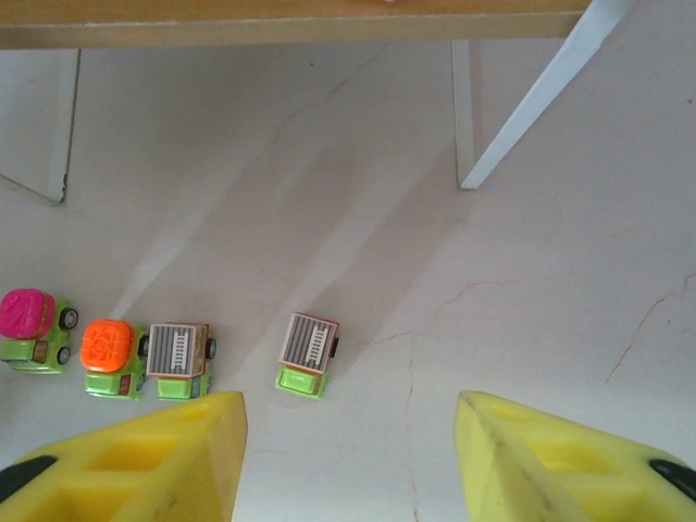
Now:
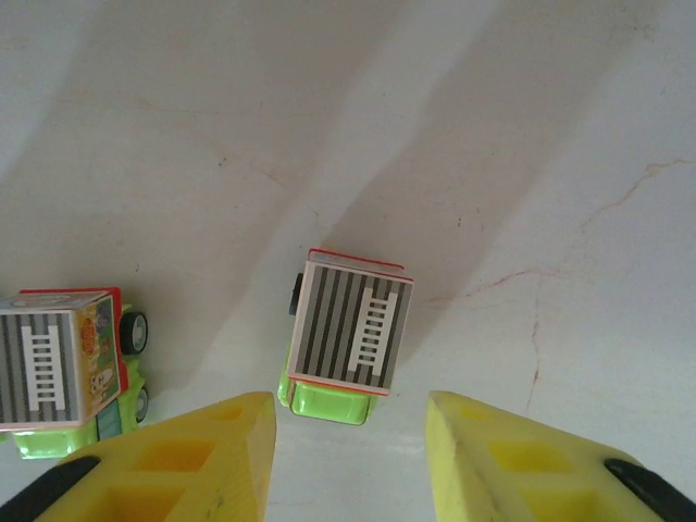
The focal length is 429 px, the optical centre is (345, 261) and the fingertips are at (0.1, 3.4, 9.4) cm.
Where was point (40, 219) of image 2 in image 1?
[175, 291]
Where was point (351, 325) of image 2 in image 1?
[308, 341]
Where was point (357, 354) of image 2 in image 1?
[309, 354]
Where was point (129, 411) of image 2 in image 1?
[204, 385]
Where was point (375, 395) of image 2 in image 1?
[317, 374]
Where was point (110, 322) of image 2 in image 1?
[204, 338]
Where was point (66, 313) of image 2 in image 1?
[192, 327]
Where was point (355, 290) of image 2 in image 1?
[310, 327]
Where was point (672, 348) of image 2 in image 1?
[486, 380]
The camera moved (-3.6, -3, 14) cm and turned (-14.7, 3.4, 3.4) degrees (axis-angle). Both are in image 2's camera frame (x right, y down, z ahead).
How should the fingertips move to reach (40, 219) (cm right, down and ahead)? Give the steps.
Match in image 1: (175, 291)
Lens distortion: small
Corrected for the turn = (175, 291) rotated by (14.7, -3.4, -3.4) degrees = (141, 191)
Disparity in x = 141 - 40 = 101 px
Pixels from centre = 141 - 345 = -204 px
Depth = (focal length · move right - pixels from centre · move ahead) / disparity = (429 · (-3.6) - (-204) · 14) / 101 = (-1544.4 - (-2856)) / 101 = 1311.6 / 101 = 13.0 cm
Right of the camera = (x - centre x) · depth / focal length = (40 - 345) · 13.0 / 429 = -9.2 cm
Down from the camera = (y - centre y) · depth / focal length = (219 - 261) · 13.0 / 429 = -1.3 cm
Offset = (right, down, depth) - fingertips = (-9.2, -1.3, 13.0) - (0.1, 3.4, 9.4) = (-9.3, -4.7, 3.6) cm
If I closed now, would that point be between the fingertips? no
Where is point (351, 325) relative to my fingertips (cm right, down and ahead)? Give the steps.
Match in image 1: (308, 341)
Lens distortion: small
Corrected for the turn = (308, 341) rotated by (14.7, -3.4, -3.4) degrees = (284, 233)
Disparity in y = 233 - 325 = -92 px
Pixels from centre = 233 - 261 = -28 px
Depth = (focal length · move down - pixels from centre · move ahead) / disparity = (429 · (-3) - (-28) · 14) / (-92) = (-1287 - (-392)) / (-92) = -895 / (-92) = 9.7 cm
Right of the camera = (x - centre x) · depth / focal length = (351 - 345) · 9.7 / 429 = 0.1 cm
Down from the camera = (y - centre y) · depth / focal length = (325 - 261) · 9.7 / 429 = 1.4 cm
Offset = (right, down, depth) - fingertips = (0.1, 1.4, 9.7) - (0.1, 3.4, 9.4) = (0.0, -2.0, 0.3) cm
If I closed now, would that point be between the fingertips? maybe
